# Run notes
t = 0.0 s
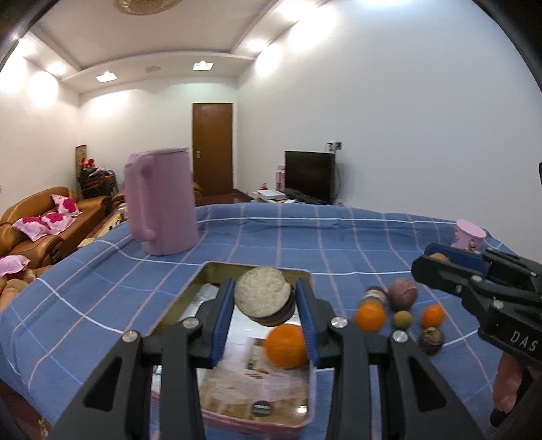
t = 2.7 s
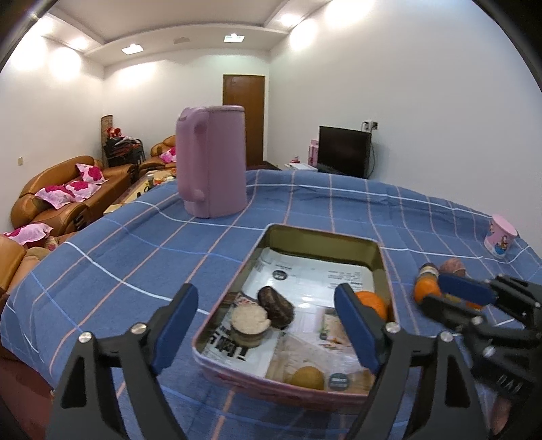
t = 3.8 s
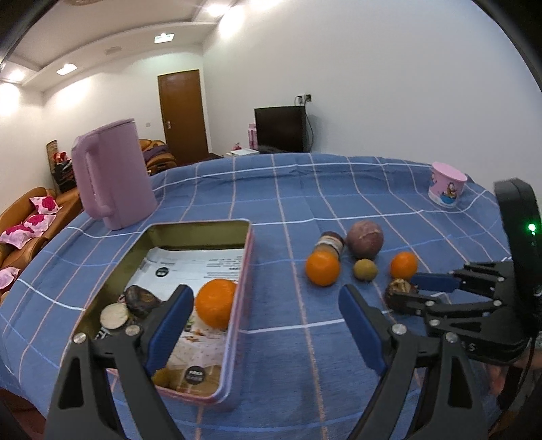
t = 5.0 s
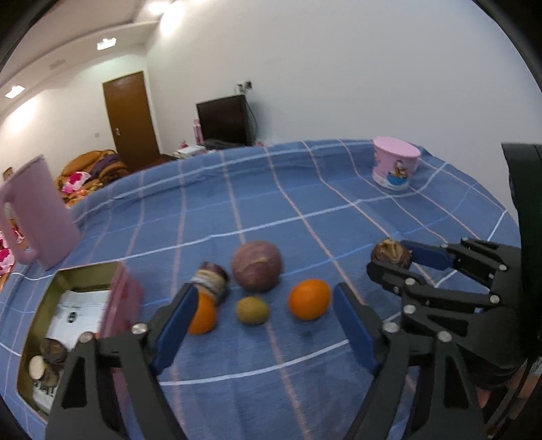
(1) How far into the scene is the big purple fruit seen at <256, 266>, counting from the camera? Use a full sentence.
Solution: The big purple fruit seen at <256, 266> lies at roughly 17.5 centimeters from the camera.
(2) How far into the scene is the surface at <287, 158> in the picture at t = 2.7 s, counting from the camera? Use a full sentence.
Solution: From where the picture was taken, the surface at <287, 158> in the picture at t = 2.7 s is about 340.6 centimeters away.
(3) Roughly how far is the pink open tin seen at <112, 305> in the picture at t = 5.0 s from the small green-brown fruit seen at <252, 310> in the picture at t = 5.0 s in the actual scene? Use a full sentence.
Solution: From the pink open tin seen at <112, 305> in the picture at t = 5.0 s to the small green-brown fruit seen at <252, 310> in the picture at t = 5.0 s it is 13.2 centimeters.
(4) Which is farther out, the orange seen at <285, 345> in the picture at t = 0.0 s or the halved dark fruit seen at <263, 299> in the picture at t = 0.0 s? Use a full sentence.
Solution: Comparing how far the orange seen at <285, 345> in the picture at t = 0.0 s and the halved dark fruit seen at <263, 299> in the picture at t = 0.0 s are from the camera, the farther is the orange.
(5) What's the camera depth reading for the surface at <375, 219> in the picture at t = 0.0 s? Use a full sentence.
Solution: Seen from the camera, the surface at <375, 219> in the picture at t = 0.0 s lies at a depth of 46.4 centimeters.
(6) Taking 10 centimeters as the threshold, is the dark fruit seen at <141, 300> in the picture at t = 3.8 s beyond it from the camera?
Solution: yes
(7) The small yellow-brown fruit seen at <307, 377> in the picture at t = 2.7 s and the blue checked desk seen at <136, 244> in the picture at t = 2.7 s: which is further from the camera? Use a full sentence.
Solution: Of the small yellow-brown fruit seen at <307, 377> in the picture at t = 2.7 s and the blue checked desk seen at <136, 244> in the picture at t = 2.7 s, the more remote from the camera is the blue checked desk.
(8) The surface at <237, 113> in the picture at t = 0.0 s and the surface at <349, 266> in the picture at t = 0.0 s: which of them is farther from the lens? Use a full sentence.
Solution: For the surface at <237, 113> in the picture at t = 0.0 s versus the surface at <349, 266> in the picture at t = 0.0 s, the deeper object is the surface at <237, 113> in the picture at t = 0.0 s.
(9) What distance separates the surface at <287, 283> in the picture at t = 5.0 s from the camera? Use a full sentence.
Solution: Seen from the camera, the surface at <287, 283> in the picture at t = 5.0 s lies at a depth of 20.6 centimeters.
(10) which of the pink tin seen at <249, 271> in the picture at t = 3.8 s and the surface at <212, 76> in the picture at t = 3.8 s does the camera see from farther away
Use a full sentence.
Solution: Checking the pink tin seen at <249, 271> in the picture at t = 3.8 s against the surface at <212, 76> in the picture at t = 3.8 s, the farther from the camera turns out to be the surface at <212, 76> in the picture at t = 3.8 s.
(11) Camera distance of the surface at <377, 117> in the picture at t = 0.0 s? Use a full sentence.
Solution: The depth at the surface at <377, 117> in the picture at t = 0.0 s is 119.4 centimeters.
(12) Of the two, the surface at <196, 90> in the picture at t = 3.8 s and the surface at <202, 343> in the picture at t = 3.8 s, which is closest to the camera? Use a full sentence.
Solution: Of the surface at <202, 343> in the picture at t = 3.8 s and the surface at <196, 90> in the picture at t = 3.8 s, the one nearer the lens is the surface at <202, 343> in the picture at t = 3.8 s.
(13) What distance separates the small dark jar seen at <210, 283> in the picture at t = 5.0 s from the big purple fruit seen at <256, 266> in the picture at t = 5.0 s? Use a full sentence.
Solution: From the small dark jar seen at <210, 283> in the picture at t = 5.0 s to the big purple fruit seen at <256, 266> in the picture at t = 5.0 s it is 4.6 centimeters.
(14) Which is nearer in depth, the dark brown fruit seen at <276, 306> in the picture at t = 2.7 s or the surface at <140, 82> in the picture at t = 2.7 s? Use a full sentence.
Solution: Of the dark brown fruit seen at <276, 306> in the picture at t = 2.7 s and the surface at <140, 82> in the picture at t = 2.7 s, the camera is closer to the dark brown fruit seen at <276, 306> in the picture at t = 2.7 s.
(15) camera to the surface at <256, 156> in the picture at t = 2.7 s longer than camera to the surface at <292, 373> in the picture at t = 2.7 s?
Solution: yes
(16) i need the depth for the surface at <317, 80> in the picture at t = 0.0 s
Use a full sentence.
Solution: Seen from the camera, the surface at <317, 80> in the picture at t = 0.0 s lies at a depth of 164.8 centimeters.
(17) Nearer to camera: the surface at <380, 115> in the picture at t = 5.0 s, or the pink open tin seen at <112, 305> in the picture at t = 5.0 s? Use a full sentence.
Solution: From the camera's viewpoint, the closer of the surface at <380, 115> in the picture at t = 5.0 s and the pink open tin seen at <112, 305> in the picture at t = 5.0 s is the pink open tin seen at <112, 305> in the picture at t = 5.0 s.
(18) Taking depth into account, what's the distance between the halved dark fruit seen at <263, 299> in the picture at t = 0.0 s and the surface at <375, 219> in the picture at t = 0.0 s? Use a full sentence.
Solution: Between the halved dark fruit seen at <263, 299> in the picture at t = 0.0 s and the surface at <375, 219> in the picture at t = 0.0 s, the distance is 45.6 centimeters.
